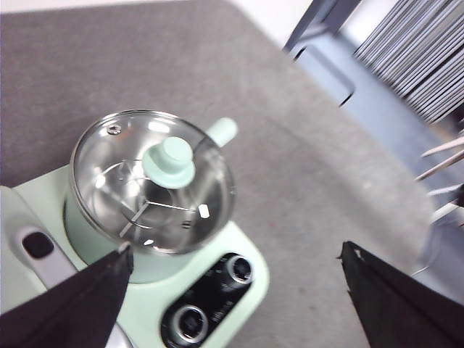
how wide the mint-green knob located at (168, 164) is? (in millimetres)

About 43mm.

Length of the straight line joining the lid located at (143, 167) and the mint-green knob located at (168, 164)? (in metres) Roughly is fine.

roughly 0.02m

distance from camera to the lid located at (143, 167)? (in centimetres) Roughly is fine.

Approximately 29cm.

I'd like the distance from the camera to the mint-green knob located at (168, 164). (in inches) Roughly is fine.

11in or so.

